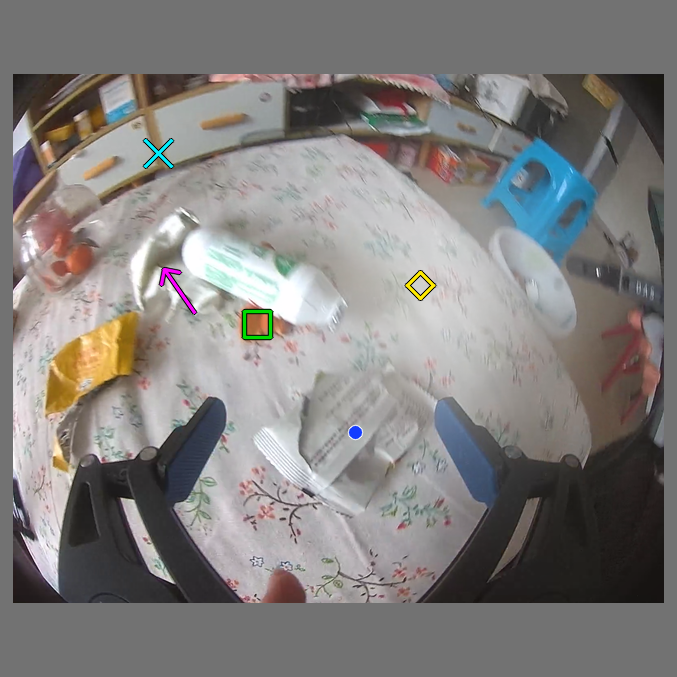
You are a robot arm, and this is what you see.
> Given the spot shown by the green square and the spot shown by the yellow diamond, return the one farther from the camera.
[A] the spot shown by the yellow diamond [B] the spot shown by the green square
A
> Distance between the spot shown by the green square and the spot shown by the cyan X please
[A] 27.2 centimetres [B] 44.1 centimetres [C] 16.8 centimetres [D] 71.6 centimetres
D
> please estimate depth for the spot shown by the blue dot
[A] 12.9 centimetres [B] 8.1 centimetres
A
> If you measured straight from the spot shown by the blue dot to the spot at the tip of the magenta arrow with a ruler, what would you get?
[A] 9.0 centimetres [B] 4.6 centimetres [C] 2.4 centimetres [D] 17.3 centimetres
D
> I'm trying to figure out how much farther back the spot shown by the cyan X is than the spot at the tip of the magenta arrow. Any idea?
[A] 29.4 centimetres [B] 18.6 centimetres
A
